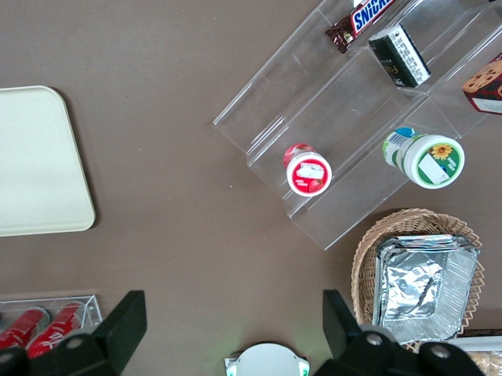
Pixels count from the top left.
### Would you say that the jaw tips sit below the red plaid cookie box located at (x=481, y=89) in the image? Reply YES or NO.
YES.

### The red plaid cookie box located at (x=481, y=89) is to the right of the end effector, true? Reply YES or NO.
YES

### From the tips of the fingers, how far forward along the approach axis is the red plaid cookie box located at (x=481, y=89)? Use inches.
It's 7.6in.

